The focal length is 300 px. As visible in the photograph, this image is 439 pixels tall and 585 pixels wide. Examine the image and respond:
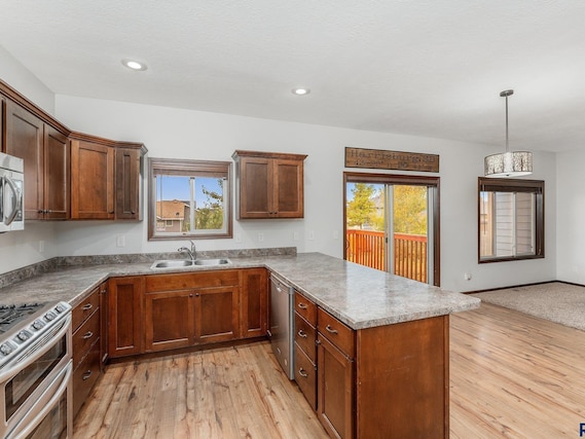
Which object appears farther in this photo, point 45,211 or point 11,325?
point 45,211

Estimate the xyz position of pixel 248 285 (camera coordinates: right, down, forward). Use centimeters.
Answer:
(-46, 69, 315)

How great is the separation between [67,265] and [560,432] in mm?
4303

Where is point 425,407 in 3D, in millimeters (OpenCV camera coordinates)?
(734, 1039, 1653)

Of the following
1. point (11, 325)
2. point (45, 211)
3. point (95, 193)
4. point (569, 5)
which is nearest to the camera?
point (11, 325)

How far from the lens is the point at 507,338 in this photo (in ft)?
10.9

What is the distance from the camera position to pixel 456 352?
3.03 m

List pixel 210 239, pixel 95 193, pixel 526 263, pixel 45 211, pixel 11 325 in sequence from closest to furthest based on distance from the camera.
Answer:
pixel 11 325
pixel 45 211
pixel 95 193
pixel 210 239
pixel 526 263

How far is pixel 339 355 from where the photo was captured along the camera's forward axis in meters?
1.64

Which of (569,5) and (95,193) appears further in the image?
(95,193)

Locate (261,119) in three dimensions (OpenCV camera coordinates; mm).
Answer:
(-391, -1272, 3843)

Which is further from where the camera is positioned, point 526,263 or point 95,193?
point 526,263

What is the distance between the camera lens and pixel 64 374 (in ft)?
5.66

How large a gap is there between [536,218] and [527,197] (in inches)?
16.9

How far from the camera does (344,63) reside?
2430 mm

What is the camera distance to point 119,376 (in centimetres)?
266

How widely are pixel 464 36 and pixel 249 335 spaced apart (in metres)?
3.16

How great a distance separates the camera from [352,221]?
475 centimetres

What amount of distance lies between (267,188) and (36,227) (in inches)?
87.3

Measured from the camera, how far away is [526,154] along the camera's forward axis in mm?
2922

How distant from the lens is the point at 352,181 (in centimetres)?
431

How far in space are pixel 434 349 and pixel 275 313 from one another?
1558 mm

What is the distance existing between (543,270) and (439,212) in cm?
297
